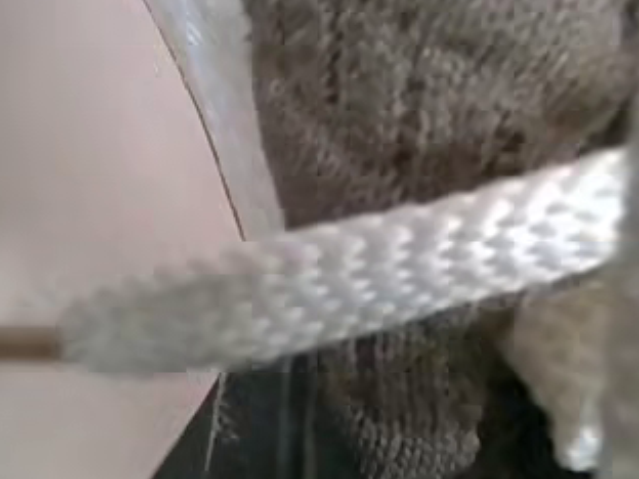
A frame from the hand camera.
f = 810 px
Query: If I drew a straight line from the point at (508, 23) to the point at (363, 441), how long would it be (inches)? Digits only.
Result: 1.4
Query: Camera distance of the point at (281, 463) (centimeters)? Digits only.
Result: 6.5
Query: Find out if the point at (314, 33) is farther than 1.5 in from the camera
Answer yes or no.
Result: Yes
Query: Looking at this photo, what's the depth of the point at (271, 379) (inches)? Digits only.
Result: 2.7
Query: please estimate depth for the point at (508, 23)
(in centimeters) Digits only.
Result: 5.8
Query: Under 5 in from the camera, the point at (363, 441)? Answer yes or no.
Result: Yes
